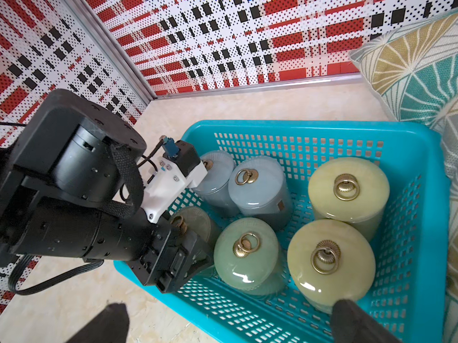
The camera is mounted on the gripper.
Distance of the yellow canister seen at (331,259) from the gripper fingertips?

Approx. 15.0 cm

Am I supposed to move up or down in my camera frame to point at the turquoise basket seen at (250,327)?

Down

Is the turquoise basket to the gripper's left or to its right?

Right

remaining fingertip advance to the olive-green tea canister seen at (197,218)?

Approx. 20.5 cm

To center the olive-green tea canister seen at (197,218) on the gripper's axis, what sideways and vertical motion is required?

4.3 cm to the left, 8.2 cm down

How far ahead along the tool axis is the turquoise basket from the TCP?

Approx. 8.9 cm

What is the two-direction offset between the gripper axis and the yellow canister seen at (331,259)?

9.8 cm to the right, 5.6 cm down

